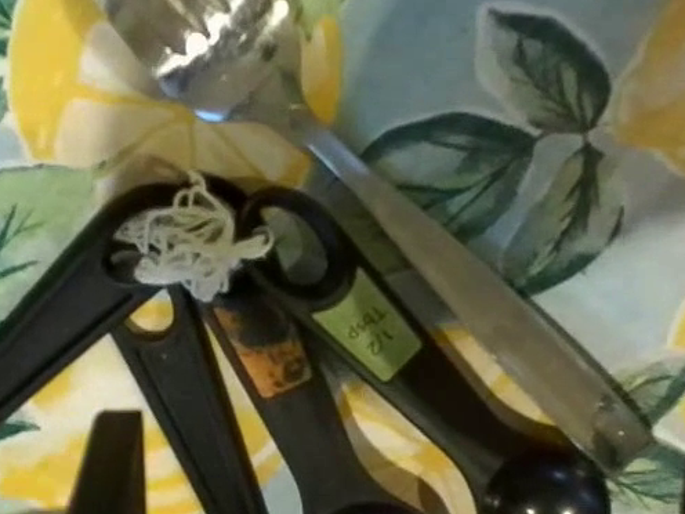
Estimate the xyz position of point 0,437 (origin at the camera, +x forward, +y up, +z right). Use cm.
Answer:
(25.4, -4.7, -8.9)

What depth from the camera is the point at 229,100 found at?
8.67 inches

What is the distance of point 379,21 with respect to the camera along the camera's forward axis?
232mm

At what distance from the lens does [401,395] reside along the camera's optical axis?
24.8cm

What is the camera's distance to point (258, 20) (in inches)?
8.51

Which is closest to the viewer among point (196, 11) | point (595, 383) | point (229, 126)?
point (196, 11)

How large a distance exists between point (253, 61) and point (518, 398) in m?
0.115

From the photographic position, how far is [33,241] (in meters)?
0.238

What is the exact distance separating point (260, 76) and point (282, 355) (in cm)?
6.8

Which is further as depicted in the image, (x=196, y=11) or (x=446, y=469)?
(x=446, y=469)

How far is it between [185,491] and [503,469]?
0.279ft

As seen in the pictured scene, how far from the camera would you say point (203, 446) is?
0.837 feet

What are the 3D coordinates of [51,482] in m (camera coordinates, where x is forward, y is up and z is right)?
(0.261, -0.060, -0.078)

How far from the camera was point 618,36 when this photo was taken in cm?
24.2

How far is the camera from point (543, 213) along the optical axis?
25.4 cm

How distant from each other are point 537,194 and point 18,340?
0.131 metres

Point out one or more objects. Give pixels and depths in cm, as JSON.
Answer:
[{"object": "silver fork", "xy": [213, 36], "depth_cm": 21.4}]

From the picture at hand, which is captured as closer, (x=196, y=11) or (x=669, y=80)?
(x=196, y=11)
